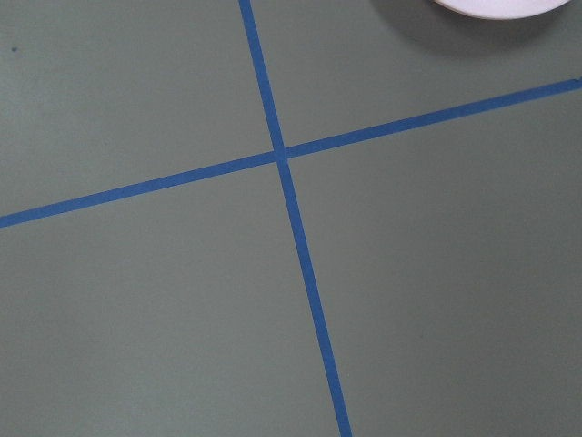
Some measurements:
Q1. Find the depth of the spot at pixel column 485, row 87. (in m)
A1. 0.38 m.

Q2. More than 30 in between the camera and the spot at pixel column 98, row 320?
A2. No.

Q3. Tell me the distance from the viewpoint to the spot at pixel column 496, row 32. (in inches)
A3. 15 in.

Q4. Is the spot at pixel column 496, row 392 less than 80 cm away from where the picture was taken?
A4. Yes.

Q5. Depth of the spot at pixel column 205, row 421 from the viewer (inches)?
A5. 15 in.

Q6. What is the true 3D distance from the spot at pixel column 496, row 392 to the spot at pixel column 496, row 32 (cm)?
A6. 32 cm.

